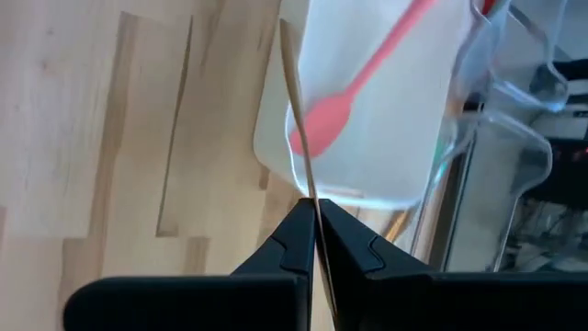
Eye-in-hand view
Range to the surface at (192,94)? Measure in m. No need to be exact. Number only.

0.23

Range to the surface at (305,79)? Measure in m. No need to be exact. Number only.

0.27

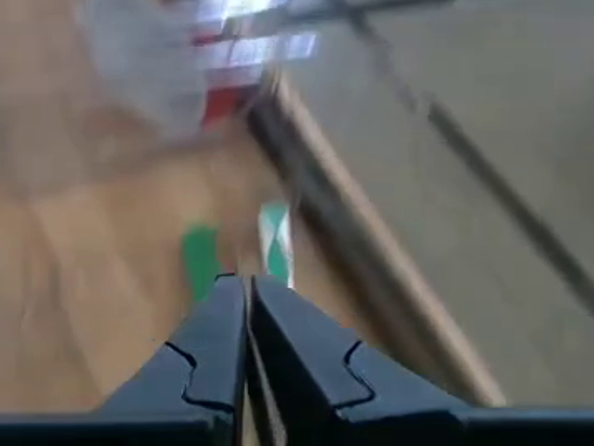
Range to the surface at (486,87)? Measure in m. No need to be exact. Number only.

1.89

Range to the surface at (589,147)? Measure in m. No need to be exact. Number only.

1.85

